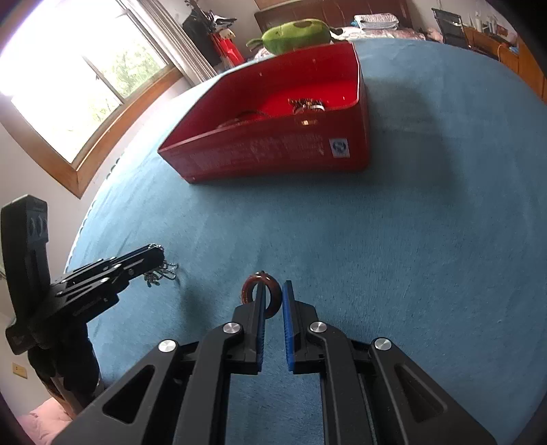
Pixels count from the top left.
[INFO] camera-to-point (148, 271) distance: 16.7cm
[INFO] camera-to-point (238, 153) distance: 20.2cm
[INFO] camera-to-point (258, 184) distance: 22.1cm
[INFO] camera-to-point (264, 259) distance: 17.7cm
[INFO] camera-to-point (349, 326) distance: 12.6cm
